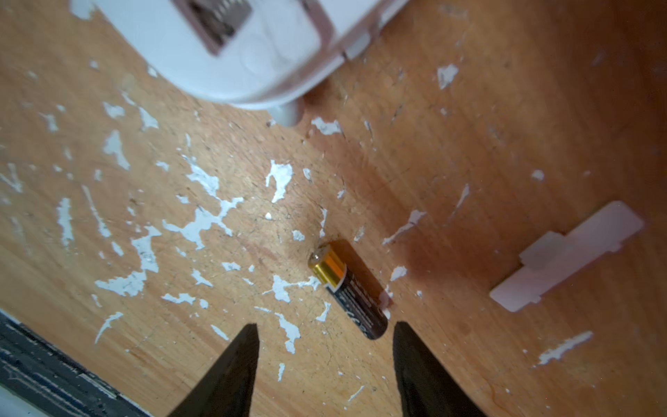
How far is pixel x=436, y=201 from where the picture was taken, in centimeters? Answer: Approx. 10.0 cm
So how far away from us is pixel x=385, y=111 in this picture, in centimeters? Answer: Approx. 8.9 cm
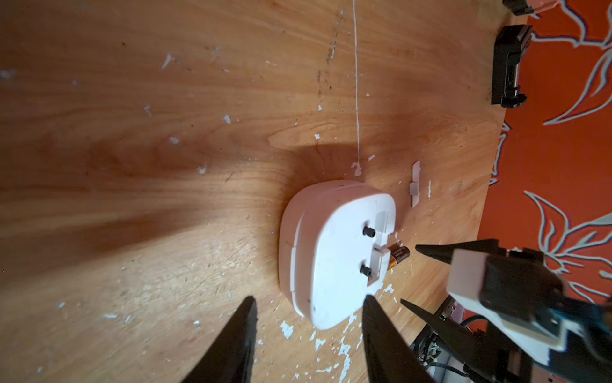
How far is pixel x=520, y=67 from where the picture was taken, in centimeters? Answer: Approx. 53.2 cm
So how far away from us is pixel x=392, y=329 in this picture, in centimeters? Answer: Approx. 7.3 cm
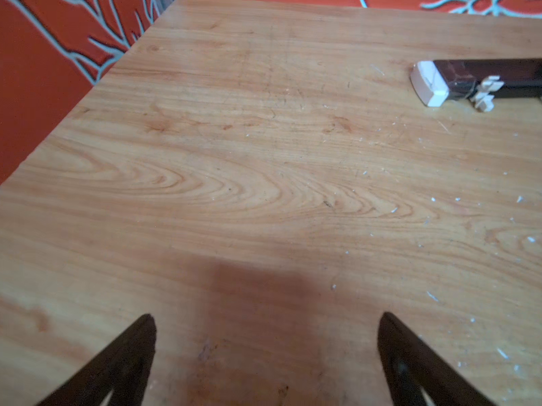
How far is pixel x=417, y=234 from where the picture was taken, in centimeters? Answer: Approx. 16.5 cm
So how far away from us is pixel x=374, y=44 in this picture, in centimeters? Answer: Approx. 28.8 cm
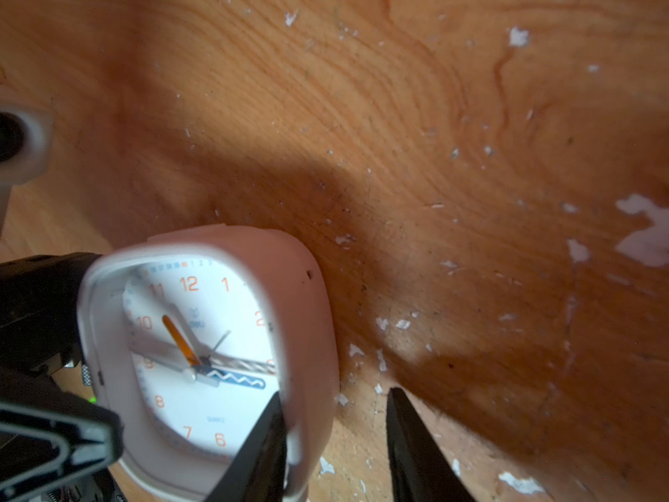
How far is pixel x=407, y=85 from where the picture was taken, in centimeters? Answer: Approx. 9.0 cm
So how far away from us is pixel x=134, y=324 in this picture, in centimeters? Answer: Approx. 12.4 cm
